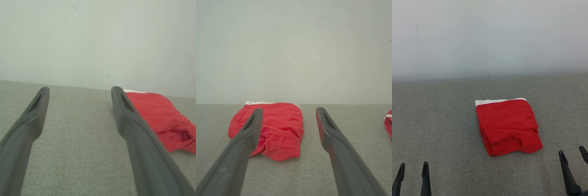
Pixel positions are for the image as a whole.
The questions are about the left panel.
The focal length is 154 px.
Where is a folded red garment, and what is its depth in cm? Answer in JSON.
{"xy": [163, 121], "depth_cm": 28.9}
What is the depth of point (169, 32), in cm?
62.9
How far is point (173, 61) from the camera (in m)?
0.682
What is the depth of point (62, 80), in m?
0.664
